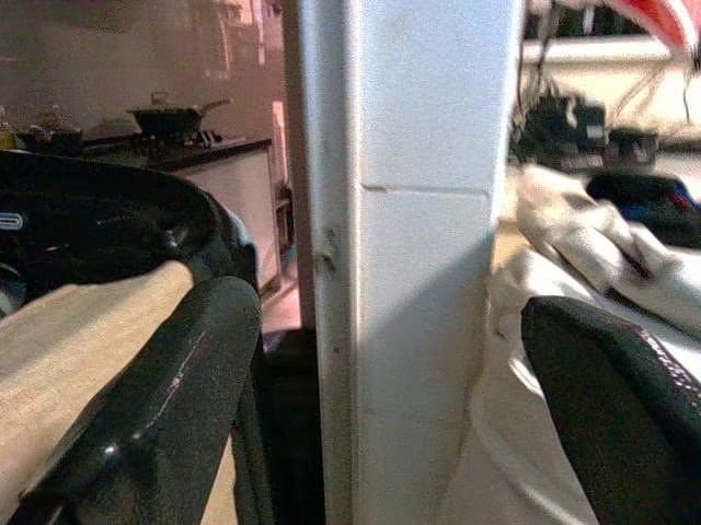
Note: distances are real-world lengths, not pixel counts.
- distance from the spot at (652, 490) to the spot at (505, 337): 11 inches
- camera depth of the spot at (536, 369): 4 inches
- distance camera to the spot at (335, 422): 21 inches
